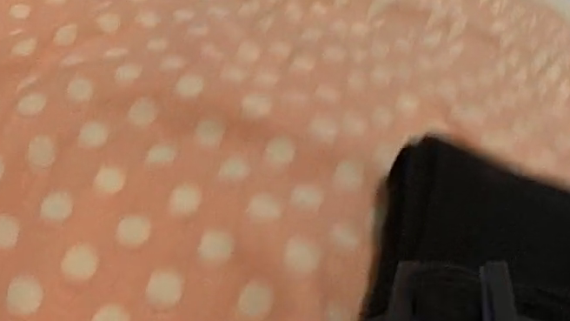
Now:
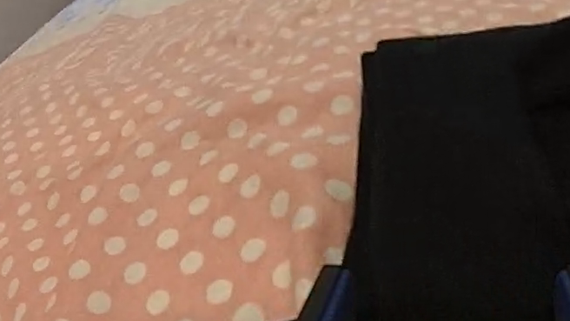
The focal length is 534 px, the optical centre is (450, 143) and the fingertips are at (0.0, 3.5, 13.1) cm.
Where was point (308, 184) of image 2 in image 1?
[296, 293]
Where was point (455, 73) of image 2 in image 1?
[514, 229]
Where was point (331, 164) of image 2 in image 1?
[332, 279]
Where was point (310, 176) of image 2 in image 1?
[301, 281]
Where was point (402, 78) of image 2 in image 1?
[461, 208]
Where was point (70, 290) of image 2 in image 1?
out of view
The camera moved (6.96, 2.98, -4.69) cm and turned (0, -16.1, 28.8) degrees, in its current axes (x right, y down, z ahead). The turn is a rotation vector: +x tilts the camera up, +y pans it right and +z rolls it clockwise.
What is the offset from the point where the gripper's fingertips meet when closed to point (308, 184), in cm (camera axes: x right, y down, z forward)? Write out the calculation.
Match in image 1: (296, 293)
Lens distortion: large, but it mostly cancels out here
Without the rotation = (296, 293) rotated by (0, 16.1, -28.8) degrees = (532, 308)
Shift in x = 532 - 308 = 224 px
Pixels from centre = 532 - 450 = 82 px
Depth = (focal length * move right - pixels from centre * move ahead) / shift = (534 * 6.96 - 82 * (-4.69)) / 224 = (3716.64 - (-384.58)) / 224 = 4101.22 / 224 = 18.3 cm
Right of the camera = (x - centre x) * depth / focal length = (308 - 450) * 18.3 / 534 = -4.9 cm
Down from the camera = (y - centre y) * depth / focal length = (184 - 143) * 18.3 / 534 = 1.4 cm
Offset = (right, down, depth) - fingertips = (-4.9, 1.4, 18.3) - (0.0, 3.5, 13.1) = (-4.9, -2.1, 5.2) cm
If I closed now, would that point be between the fingertips? no
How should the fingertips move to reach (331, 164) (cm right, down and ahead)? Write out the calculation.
Match in image 1: (332, 279)
Lens distortion: small
Without the rotation = (332, 279) rotated by (0, 16.1, -28.8) degrees = (557, 281)
Shift in x = 557 - 331 = 226 px
Pixels from centre = 557 - 450 = 107 px
Depth = (focal length * move right - pixels from centre * move ahead) / shift = (534 * 6.96 - 107 * (-4.69)) / 226 = (3716.64 - (-501.83)) / 226 = 4218.47 / 226 = 18.7 cm
Right of the camera = (x - centre x) * depth / focal length = (331 - 450) * 18.7 / 534 = -4.2 cm
Down from the camera = (y - centre y) * depth / focal length = (164 - 143) * 18.7 / 534 = 0.7 cm
Offset = (right, down, depth) - fingertips = (-4.2, 0.7, 18.7) - (0.0, 3.5, 13.1) = (-4.2, -2.8, 5.6) cm
If I closed now, would that point be between the fingertips? no
